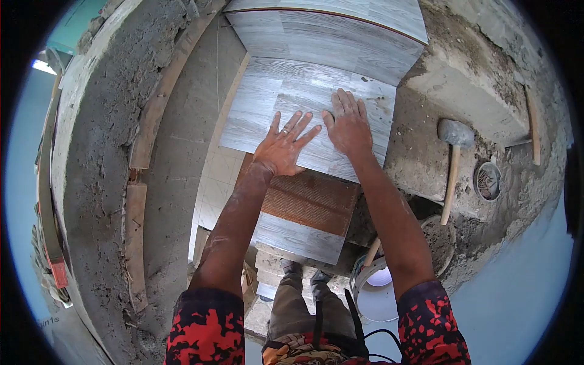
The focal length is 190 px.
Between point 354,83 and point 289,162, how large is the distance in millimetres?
255

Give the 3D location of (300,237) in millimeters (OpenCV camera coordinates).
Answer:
(26, 152, 589)

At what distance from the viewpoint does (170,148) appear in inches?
11.37

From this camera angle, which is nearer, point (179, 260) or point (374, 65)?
point (374, 65)

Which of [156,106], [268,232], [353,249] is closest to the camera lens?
[156,106]

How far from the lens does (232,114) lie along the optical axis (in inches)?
17.19

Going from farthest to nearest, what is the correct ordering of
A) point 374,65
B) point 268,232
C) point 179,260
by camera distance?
point 268,232, point 179,260, point 374,65

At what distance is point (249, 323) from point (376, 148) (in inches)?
108.48

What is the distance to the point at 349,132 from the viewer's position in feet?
1.161

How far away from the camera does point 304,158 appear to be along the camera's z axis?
41.5cm

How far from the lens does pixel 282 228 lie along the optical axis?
598mm

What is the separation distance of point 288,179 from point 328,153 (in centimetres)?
23.2

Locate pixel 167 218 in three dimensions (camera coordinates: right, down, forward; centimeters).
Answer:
(-25.9, 5.9, 32.5)

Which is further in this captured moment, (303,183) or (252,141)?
(303,183)

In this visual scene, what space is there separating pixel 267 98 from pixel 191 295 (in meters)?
0.434

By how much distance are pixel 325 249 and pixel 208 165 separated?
3.205 meters

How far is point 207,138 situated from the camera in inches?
15.45

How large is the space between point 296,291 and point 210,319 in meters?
0.657

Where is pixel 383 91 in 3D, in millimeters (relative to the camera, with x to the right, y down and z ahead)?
(224, -242, 377)

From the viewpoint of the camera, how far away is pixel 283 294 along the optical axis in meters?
0.693

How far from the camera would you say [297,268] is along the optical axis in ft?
3.640

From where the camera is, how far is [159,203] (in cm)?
29.1

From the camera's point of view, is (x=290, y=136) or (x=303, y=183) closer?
(x=290, y=136)
